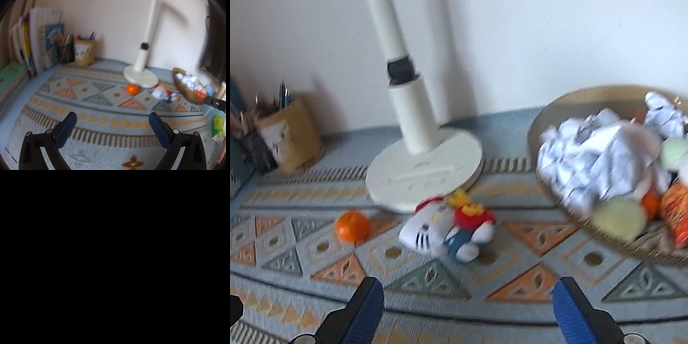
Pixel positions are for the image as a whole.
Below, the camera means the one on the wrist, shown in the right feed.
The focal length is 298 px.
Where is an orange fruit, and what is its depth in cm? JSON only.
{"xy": [353, 225], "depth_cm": 32.6}
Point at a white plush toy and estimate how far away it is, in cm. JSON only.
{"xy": [448, 226], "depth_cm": 27.8}
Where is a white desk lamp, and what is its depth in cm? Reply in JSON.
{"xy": [414, 132], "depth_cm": 38.6}
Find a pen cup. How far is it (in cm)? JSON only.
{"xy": [290, 137], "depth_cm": 43.9}
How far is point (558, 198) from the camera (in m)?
0.231
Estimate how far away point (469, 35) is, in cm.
35.1
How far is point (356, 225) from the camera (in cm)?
32.7
